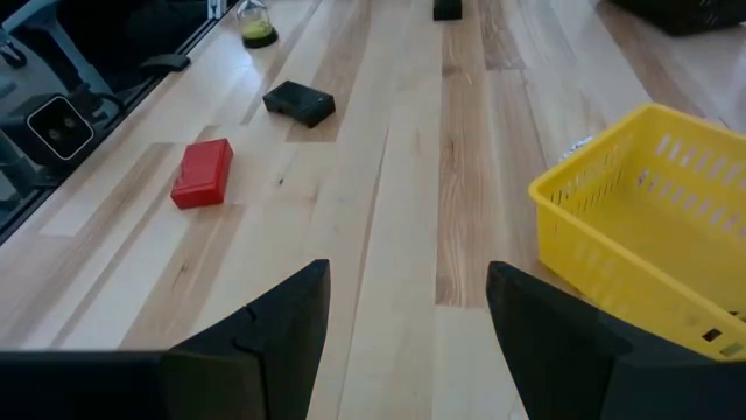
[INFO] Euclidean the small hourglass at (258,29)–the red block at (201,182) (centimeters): 27.3
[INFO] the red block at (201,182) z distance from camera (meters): 0.279
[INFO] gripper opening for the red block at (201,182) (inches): 1.4
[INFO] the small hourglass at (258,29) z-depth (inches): 18.2
